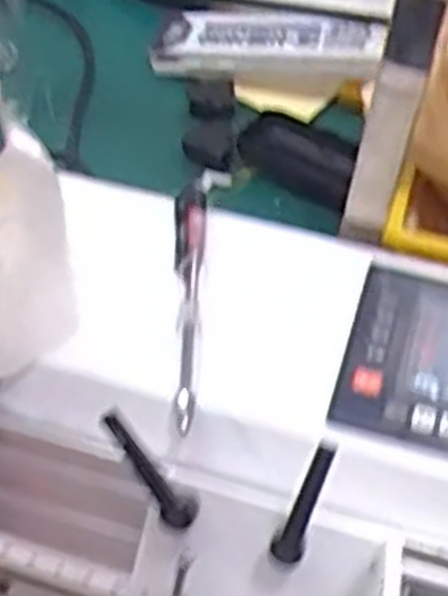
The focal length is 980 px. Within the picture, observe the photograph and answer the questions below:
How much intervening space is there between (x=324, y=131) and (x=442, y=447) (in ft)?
1.294

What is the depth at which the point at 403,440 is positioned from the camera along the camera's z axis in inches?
16.44

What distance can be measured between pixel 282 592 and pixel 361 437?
74 mm

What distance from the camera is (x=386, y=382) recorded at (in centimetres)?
43.1

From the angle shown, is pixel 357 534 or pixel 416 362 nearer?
pixel 357 534

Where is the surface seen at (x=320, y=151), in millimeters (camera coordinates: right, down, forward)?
(72, -109, 745)

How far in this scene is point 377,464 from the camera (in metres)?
0.413

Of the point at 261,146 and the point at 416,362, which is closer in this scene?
the point at 416,362

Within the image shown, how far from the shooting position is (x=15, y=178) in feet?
1.268

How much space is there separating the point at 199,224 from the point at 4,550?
205 millimetres

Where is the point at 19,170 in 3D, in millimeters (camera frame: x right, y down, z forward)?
(-79, -49, 384)

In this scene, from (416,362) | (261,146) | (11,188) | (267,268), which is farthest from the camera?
(261,146)

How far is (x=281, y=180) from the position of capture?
72.8 centimetres

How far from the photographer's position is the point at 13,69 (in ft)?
2.393

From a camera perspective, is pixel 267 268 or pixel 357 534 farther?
pixel 267 268

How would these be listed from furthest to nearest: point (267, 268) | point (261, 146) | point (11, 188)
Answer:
point (261, 146) > point (267, 268) > point (11, 188)

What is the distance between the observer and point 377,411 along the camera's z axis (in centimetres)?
42.2

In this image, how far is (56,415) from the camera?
17.23 inches

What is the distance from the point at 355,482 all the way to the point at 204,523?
0.216 ft

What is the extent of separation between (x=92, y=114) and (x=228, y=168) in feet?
0.390

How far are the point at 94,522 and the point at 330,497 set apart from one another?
0.106 metres

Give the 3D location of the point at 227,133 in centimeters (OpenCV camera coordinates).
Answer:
(0.2, -12.3, 74.3)

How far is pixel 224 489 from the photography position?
0.410 m
